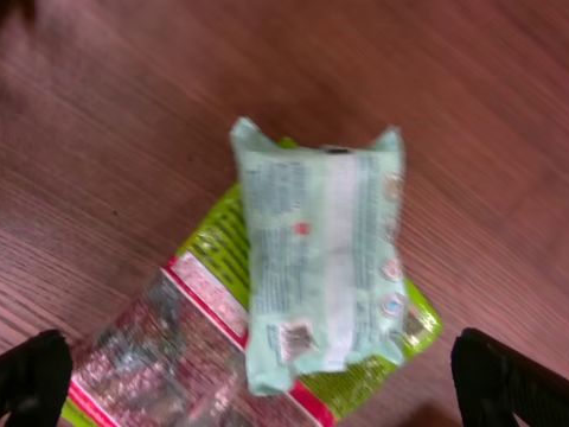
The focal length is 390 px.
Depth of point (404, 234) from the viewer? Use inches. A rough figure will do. Depth: 9 in.
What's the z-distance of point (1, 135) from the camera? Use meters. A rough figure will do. I'd estimate 0.17 m.
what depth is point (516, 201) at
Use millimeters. That's 228 mm.
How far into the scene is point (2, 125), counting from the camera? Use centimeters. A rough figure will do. 17 cm, roughly.
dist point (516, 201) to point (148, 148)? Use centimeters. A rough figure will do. 21 cm or so.
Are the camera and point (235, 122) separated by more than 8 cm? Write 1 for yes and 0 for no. 1
